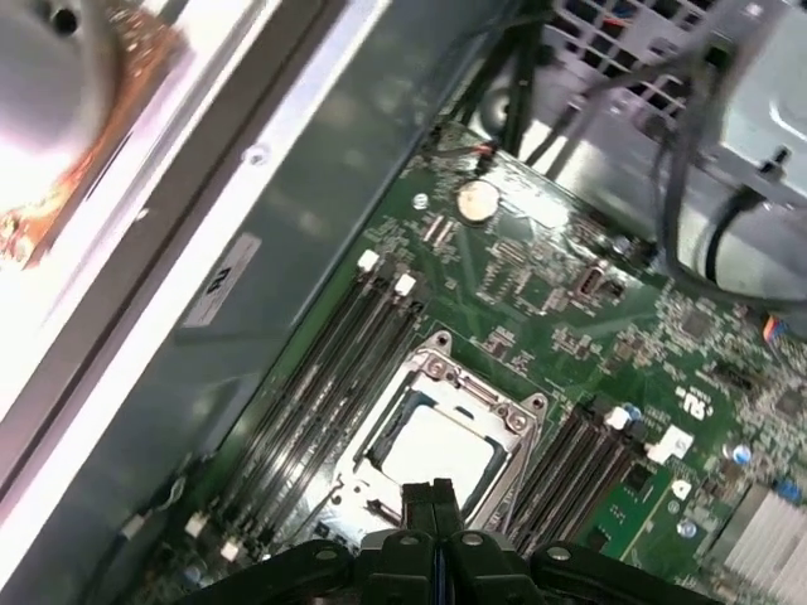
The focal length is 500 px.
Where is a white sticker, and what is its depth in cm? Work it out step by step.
Pixel: (231, 276)
Endpoints: (193, 327), (252, 236)
Size in the image = sqrt((252 - 193)^2 + (327 - 236)^2) = 108 px
Physical size: about 3.0 cm
Depth = focal length * physical size / size in the image = 500 * 3.0 / 108 = 13.9 cm
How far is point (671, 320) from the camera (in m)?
0.24
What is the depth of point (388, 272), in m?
0.23
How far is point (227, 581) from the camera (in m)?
0.09
